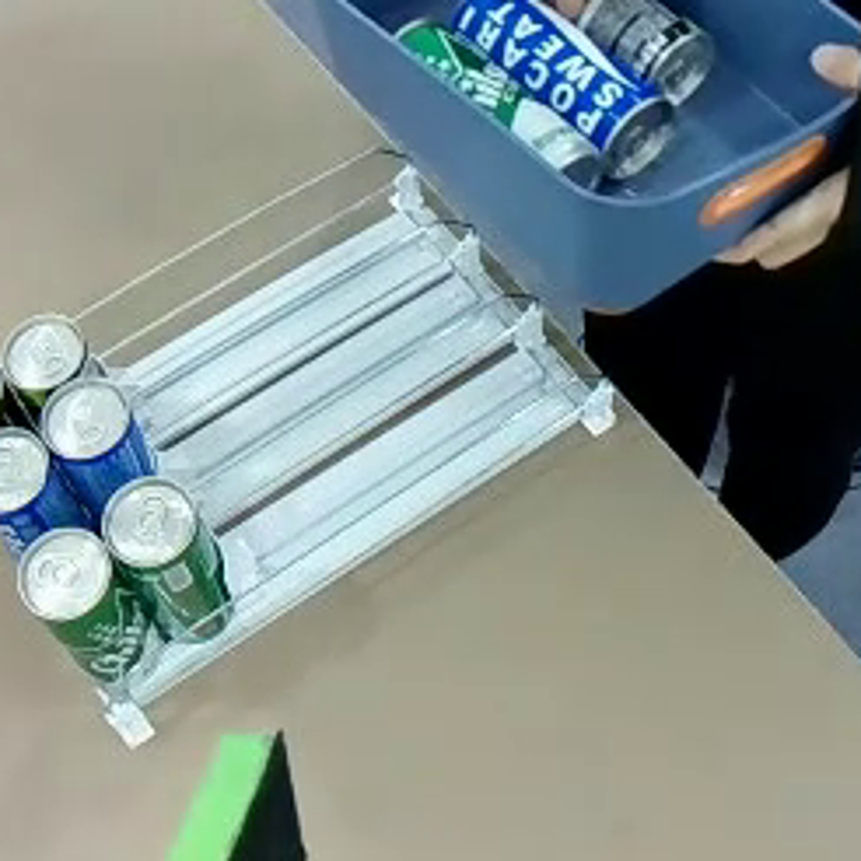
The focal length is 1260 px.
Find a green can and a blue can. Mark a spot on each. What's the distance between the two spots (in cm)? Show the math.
Green can: pixel (159, 533), depth ≈ 63.3 cm
Blue can: pixel (523, 33), depth ≈ 64.1 cm
Difference in the image plane ≈ 32.6 cm
Depth difference = 64.1 - 63.3 = 0.8 cm
Total distance = sqrt(difference in the image plane^2 + depth difference^2) = sqrt(32.6^2 + 0.8^2) = 32.6 cm
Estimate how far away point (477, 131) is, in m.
0.580
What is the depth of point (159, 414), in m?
0.813
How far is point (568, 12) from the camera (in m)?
0.645
